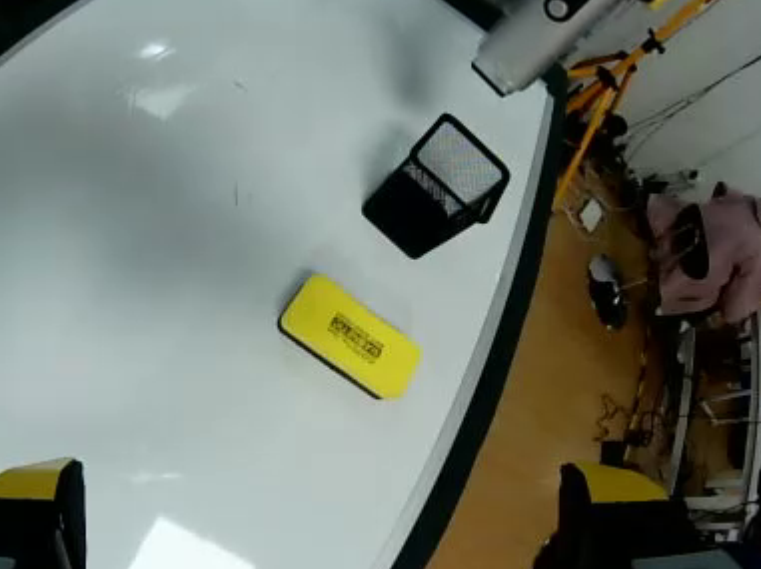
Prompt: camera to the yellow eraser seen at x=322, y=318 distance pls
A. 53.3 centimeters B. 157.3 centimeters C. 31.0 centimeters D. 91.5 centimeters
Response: C

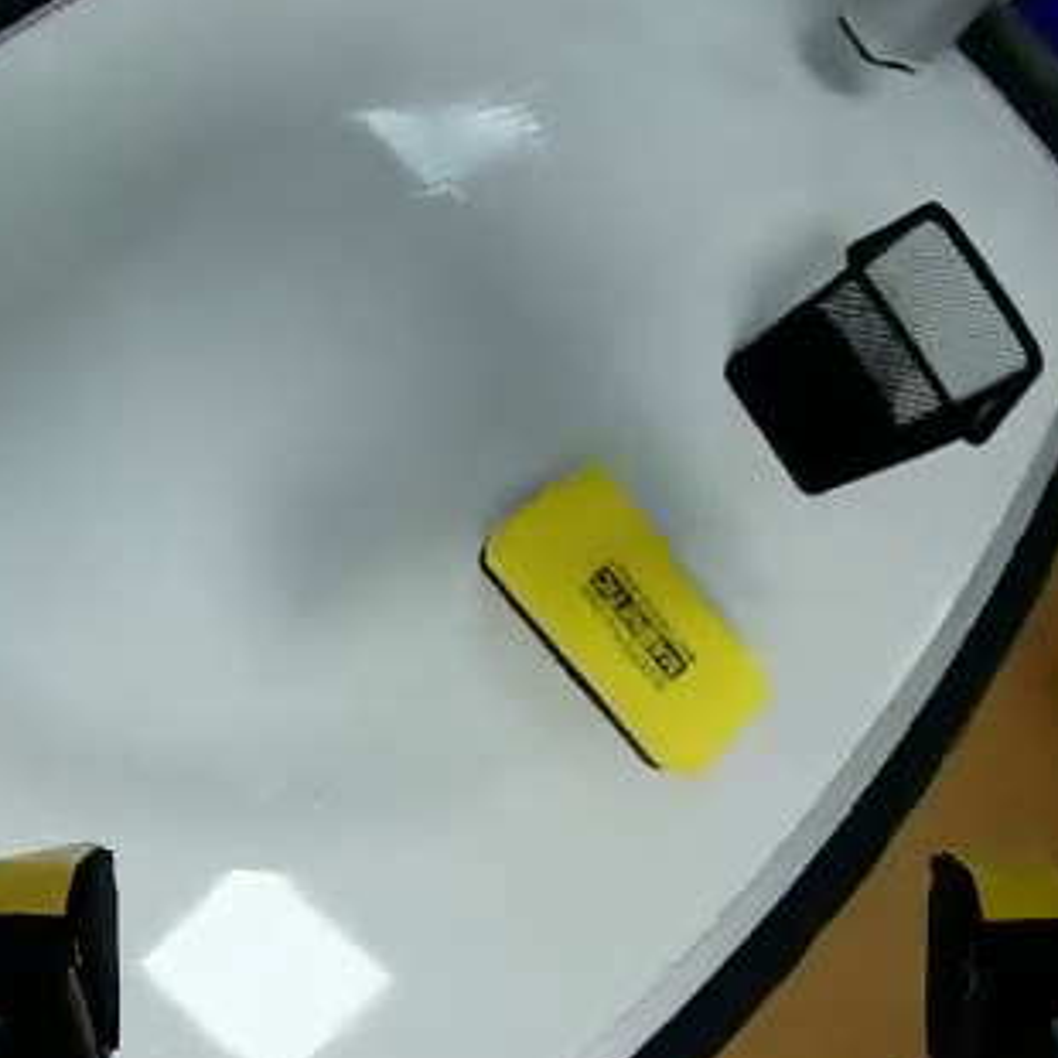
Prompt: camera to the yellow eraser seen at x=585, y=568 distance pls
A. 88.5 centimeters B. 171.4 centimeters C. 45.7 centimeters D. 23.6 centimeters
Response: D

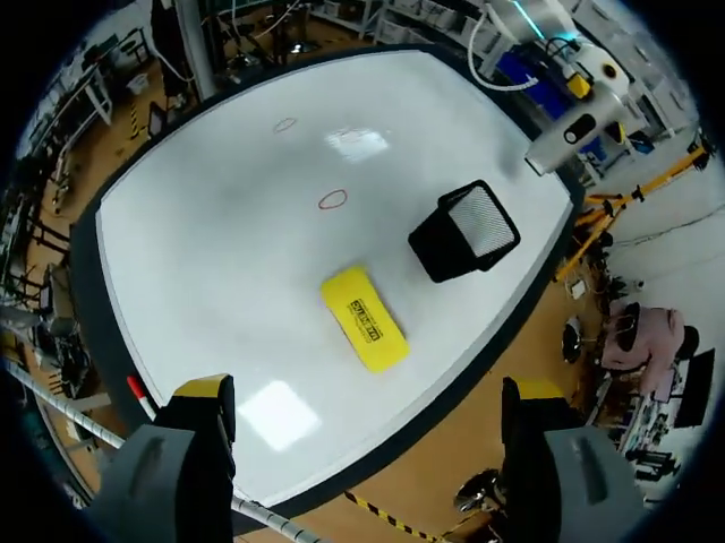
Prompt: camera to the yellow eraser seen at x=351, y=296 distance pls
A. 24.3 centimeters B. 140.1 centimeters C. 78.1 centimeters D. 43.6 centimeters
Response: A

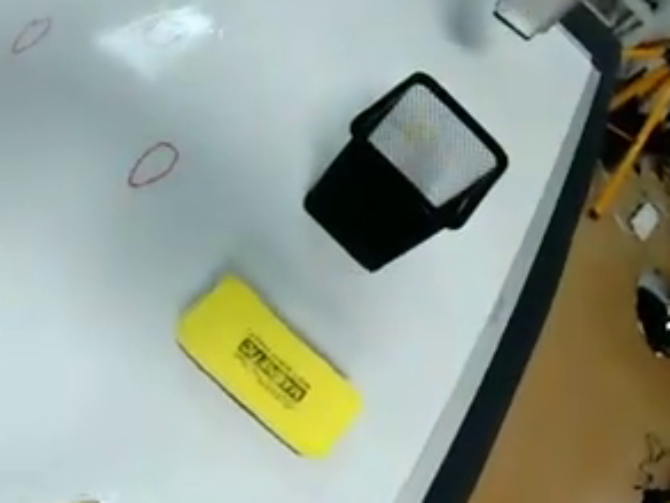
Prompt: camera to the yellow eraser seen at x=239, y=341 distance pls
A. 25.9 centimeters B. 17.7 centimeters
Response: A

